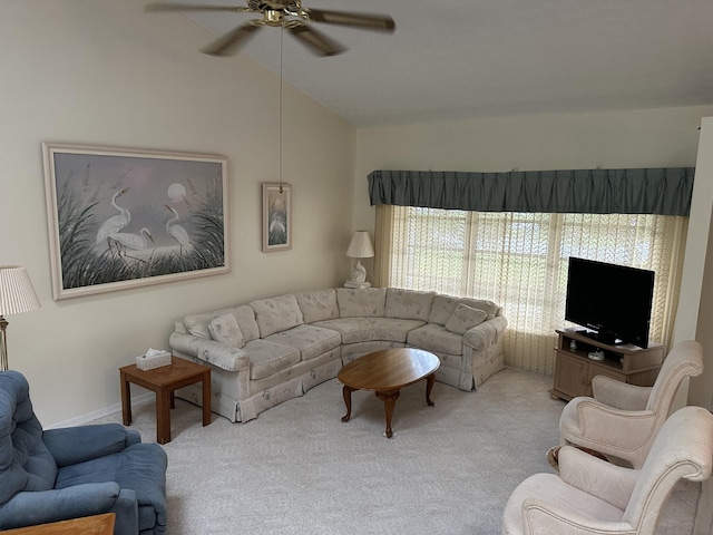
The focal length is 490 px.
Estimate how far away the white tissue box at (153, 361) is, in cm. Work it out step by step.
Endpoints: (135, 364), (171, 355)
True span ≈ 29.4 cm
Span in pixels = √((171 − 135)² + (364 − 355)²) = 37 px
Depth = focal length × true span ÷ span in pixels = 490 × 29.4 ÷ 37 = 389.4 cm
